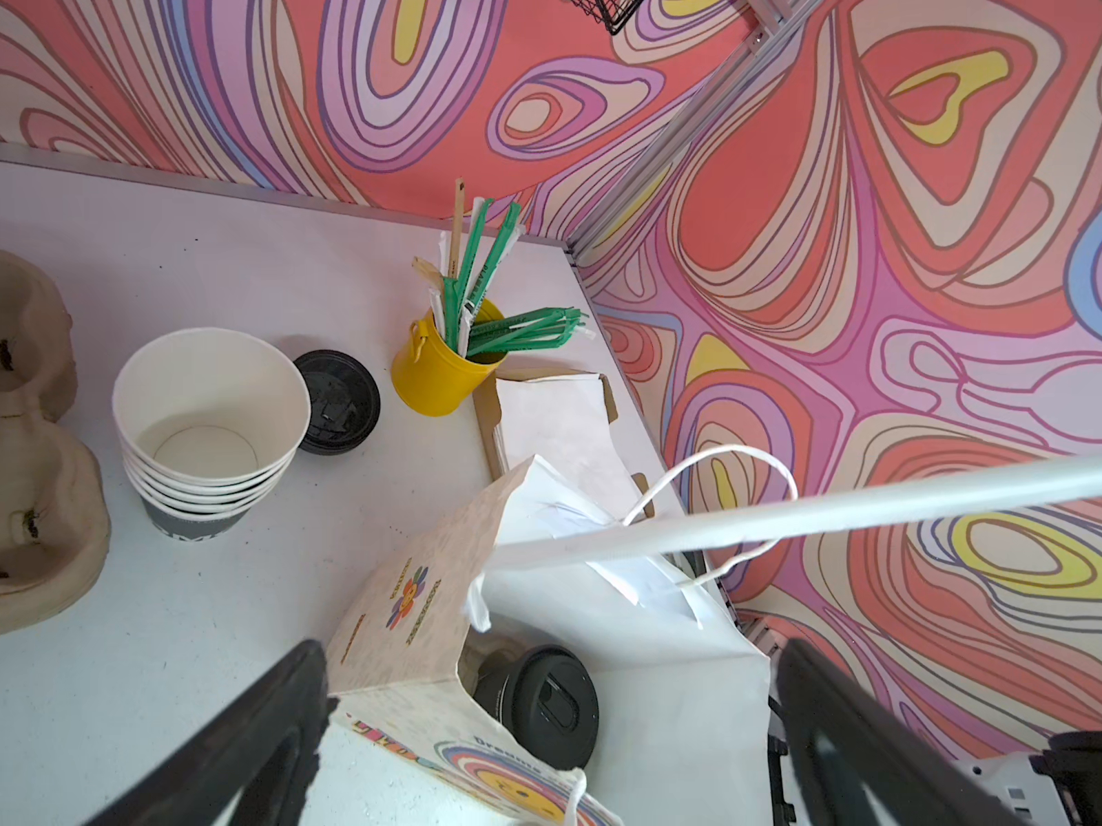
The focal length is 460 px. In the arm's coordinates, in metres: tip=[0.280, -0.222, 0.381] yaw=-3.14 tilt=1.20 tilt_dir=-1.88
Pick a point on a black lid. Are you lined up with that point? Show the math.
Black lid: at (343, 388)
Where the gripper would land, going straight down: (230, 734)
Gap right in the picture ≈ -0.001 m
Gap up in the picture ≈ 0.269 m
Picture right, in the arm's axes = (cos(yaw), sin(yaw)) = (cos(-3.14), sin(-3.14)) = (-1.000, -0.002)
Picture up, in the arm's axes = (-sin(yaw), cos(yaw)) = (0.002, -1.000)
Move = gap right × picture right + gap up × picture up = -0.001 × (-1.000, -0.002) + 0.269 × (0.002, -1.000) = (0.002, -0.269) m
Goal = tip + move = (0.280, -0.222) + (0.002, -0.269) = (0.282, -0.491) m
Length of the move = √(0.002² + (-0.269)²) = 0.269 m
Lined up (within 0.02 m)? 0.269 ≥ 0.02, so no
